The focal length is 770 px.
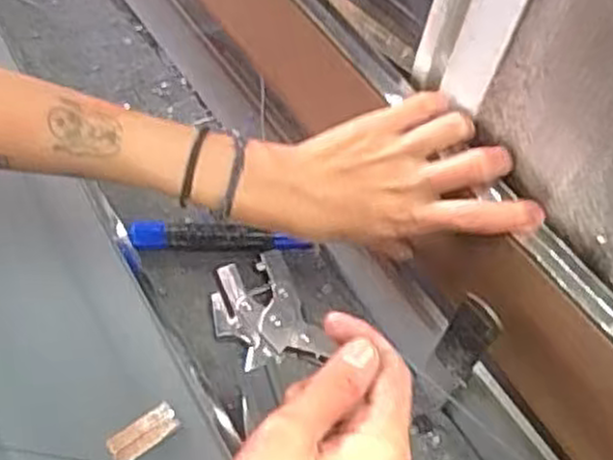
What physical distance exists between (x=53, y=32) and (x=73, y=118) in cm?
30.5

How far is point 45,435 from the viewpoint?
1.492ft

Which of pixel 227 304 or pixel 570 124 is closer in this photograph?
pixel 570 124

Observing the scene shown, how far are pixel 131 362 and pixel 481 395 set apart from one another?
0.215 m

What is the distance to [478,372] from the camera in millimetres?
445

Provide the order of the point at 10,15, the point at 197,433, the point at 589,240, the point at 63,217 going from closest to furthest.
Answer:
the point at 589,240
the point at 197,433
the point at 63,217
the point at 10,15

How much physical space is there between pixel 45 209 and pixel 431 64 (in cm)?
27.7

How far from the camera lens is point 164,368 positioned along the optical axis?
1.594 ft

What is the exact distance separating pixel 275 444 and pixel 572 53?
20.4cm

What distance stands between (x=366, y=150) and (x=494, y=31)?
8.4 centimetres

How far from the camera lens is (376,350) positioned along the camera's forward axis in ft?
1.048

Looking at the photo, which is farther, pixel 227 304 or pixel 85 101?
pixel 227 304

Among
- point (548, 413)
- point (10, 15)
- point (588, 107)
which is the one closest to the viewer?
point (588, 107)

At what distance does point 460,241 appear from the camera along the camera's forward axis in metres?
0.421

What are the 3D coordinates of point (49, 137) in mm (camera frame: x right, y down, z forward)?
(-131, -47, 382)

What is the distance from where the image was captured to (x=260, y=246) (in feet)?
1.804

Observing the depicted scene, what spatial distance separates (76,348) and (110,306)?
35 millimetres

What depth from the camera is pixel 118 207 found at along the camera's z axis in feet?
1.881

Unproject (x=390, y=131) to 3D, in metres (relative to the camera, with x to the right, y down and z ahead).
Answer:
(0.043, -0.051, 0.410)

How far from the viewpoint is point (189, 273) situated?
54.4cm

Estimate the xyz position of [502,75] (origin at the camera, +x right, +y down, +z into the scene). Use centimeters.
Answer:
(9.3, -7.4, 38.4)

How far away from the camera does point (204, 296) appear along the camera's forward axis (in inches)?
21.11

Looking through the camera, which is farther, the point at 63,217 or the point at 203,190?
the point at 63,217
